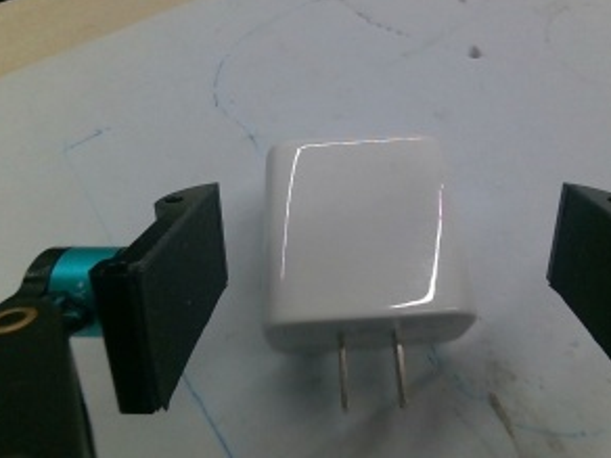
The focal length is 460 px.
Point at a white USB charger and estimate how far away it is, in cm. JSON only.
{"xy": [365, 239], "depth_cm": 10.4}
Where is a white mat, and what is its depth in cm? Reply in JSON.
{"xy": [555, 72], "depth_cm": 17.1}
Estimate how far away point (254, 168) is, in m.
0.146
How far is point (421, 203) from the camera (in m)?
0.109
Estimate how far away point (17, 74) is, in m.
0.167
